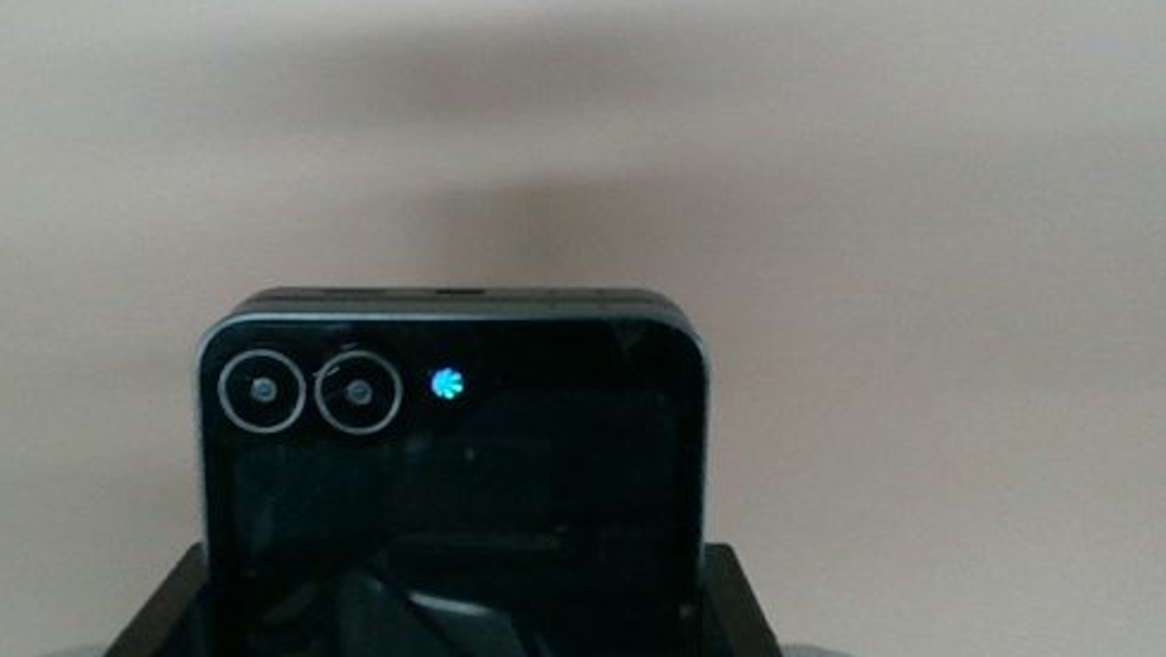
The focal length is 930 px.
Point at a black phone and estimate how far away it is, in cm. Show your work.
Pixel: (455, 474)
Opposite edges: (206, 539), (701, 539)
Apparent span = 701 - 206 = 495 px
True span: about 7.2 cm
Distance = focal length * true span / apparent span = 930 * 7.2 / 495 = 13.5 cm
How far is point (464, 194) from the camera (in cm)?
28.4
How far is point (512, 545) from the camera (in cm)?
13.3
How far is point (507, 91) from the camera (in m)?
0.28
